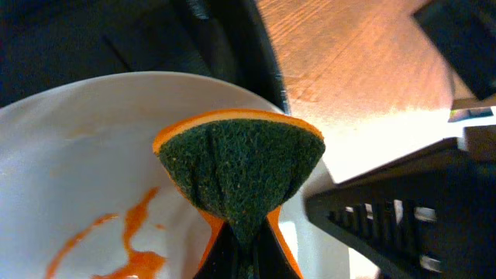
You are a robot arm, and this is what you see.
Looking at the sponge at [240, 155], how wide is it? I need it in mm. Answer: approximately 42mm
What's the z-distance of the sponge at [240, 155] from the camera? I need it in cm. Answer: approximately 7.8cm
